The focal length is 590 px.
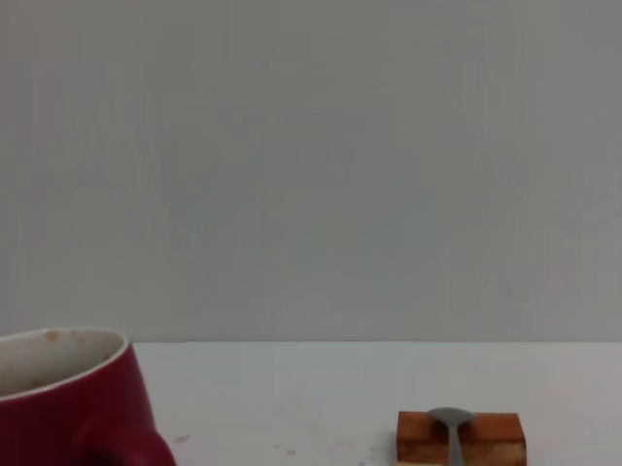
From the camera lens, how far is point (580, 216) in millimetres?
432

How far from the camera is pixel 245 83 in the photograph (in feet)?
1.453

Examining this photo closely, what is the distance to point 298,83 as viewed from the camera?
17.20 inches

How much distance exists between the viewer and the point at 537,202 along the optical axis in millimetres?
434

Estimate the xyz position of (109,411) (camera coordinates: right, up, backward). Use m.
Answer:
(-0.074, -0.063, -0.210)

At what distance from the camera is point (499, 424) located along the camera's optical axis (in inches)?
11.31

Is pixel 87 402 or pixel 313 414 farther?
pixel 313 414

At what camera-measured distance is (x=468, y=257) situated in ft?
1.476

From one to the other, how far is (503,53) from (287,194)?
7.32 inches

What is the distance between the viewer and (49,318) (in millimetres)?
517

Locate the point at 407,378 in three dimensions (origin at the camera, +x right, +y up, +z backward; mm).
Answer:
(61, -97, -399)

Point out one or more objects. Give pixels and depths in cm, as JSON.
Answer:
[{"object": "cup", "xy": [73, 398], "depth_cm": 20.1}, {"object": "orange-brown block", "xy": [466, 439], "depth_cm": 27.9}]

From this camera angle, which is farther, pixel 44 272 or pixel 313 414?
pixel 44 272

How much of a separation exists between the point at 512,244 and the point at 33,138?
38.6 cm

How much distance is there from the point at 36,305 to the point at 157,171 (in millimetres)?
169

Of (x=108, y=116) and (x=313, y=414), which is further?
(x=108, y=116)

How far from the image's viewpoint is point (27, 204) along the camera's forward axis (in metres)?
0.495

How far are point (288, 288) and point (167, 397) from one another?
129mm
